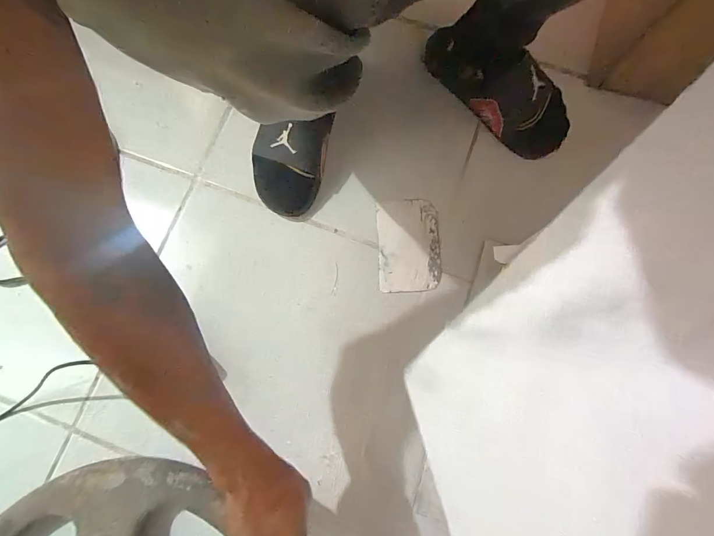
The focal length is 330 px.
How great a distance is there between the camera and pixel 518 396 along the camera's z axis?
0.925 feet

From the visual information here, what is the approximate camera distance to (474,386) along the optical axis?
0.32m

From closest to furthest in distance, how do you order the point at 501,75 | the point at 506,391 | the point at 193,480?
1. the point at 506,391
2. the point at 193,480
3. the point at 501,75

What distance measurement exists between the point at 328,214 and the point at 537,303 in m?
0.38

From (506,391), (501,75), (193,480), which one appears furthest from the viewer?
(501,75)

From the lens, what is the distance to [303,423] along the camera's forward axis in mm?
470

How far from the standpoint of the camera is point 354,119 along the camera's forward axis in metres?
0.54

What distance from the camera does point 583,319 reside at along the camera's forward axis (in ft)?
0.78

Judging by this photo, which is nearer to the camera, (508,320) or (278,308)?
(508,320)

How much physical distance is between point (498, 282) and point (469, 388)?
0.11m

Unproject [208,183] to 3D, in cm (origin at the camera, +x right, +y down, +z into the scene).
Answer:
(-24.0, -13.6, 53.9)

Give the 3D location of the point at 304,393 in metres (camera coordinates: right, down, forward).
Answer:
(-0.074, 0.178, 0.474)

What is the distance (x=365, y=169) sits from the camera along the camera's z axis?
1.760 feet

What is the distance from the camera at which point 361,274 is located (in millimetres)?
511

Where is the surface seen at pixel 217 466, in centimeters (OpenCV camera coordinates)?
(-12.6, 17.9, 30.1)

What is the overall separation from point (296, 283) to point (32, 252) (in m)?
0.32

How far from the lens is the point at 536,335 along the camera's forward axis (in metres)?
0.27

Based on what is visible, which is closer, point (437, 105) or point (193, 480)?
point (193, 480)

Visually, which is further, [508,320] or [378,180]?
[378,180]

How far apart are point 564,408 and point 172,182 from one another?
22.62 inches

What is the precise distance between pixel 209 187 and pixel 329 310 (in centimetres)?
27.8

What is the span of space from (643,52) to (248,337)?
0.71 metres

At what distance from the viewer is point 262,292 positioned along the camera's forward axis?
20.03 inches
